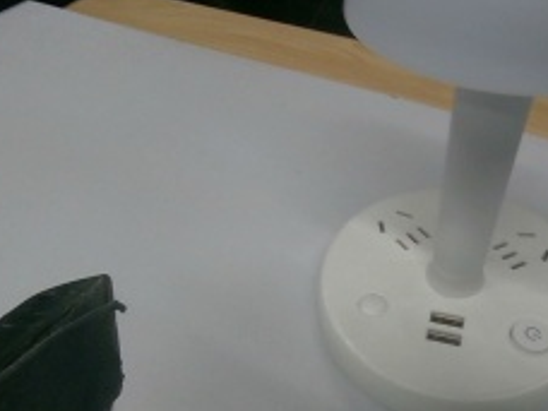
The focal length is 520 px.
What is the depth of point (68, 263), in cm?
27.9
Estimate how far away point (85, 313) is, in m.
0.076
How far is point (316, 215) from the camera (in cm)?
29.3
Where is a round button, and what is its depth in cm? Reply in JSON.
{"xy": [534, 337], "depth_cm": 20.0}
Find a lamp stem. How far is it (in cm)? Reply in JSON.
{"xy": [486, 116], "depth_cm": 15.4}
